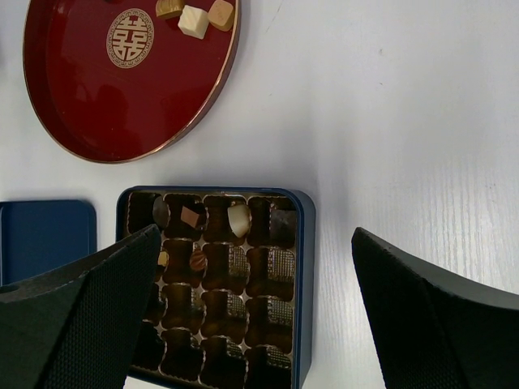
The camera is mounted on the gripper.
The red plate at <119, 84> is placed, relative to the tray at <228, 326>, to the left in this shot.
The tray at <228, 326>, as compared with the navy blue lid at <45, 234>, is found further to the right in the image.
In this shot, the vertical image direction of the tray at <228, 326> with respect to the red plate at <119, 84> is down.
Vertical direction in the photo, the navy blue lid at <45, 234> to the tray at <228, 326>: down.
